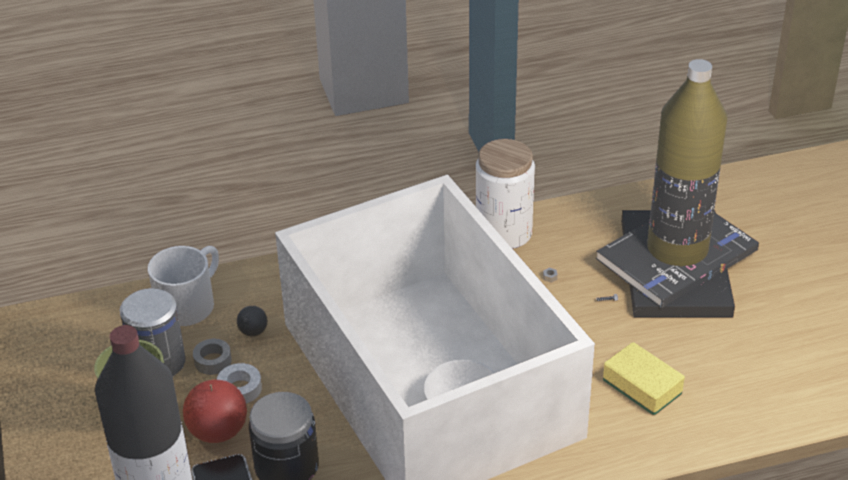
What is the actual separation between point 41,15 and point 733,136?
6.507 ft

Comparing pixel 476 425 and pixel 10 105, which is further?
pixel 10 105

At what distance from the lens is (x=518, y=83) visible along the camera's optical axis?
388.5cm

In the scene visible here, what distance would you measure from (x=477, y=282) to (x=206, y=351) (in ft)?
1.26

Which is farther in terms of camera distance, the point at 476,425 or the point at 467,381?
the point at 467,381

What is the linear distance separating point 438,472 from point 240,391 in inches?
11.40

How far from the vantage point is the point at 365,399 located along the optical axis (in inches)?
71.04

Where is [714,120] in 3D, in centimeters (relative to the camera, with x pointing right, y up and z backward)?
(38.3, 15.8, -192.6)

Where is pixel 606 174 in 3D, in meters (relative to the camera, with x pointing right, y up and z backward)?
(0.447, 0.161, -3.580)

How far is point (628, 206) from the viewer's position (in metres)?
2.24

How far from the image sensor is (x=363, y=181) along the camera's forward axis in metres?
3.58

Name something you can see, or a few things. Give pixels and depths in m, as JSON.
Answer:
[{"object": "jar", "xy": [283, 438], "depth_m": 1.766}]

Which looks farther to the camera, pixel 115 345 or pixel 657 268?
pixel 657 268

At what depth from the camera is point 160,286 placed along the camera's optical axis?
2.02 meters

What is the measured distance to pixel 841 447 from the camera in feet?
6.22

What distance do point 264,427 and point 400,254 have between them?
0.39 metres

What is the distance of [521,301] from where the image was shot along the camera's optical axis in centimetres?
190.2

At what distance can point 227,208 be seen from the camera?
3.51m
